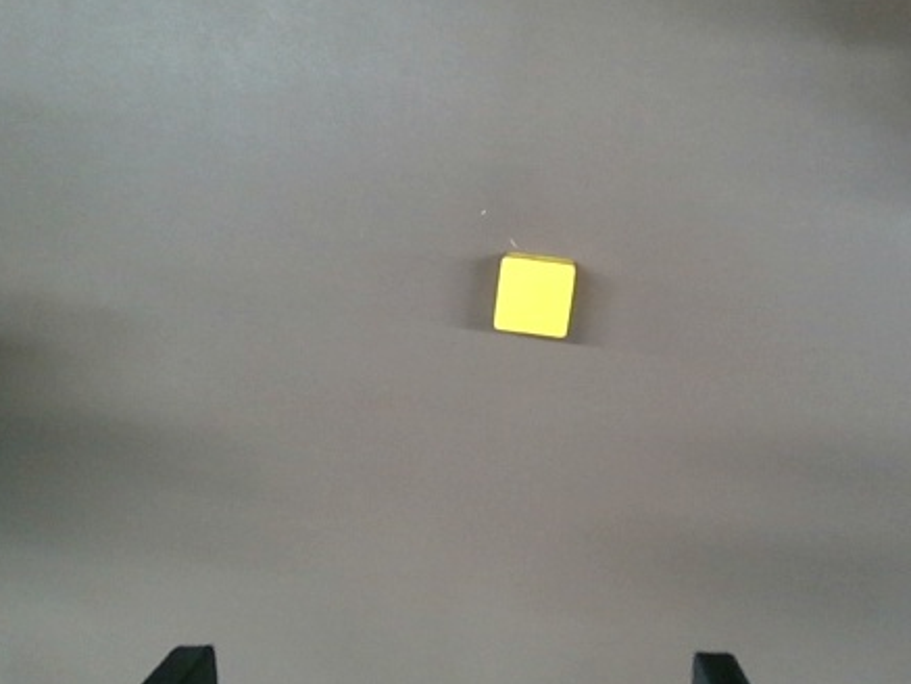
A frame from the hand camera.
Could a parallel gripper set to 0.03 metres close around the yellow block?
No.
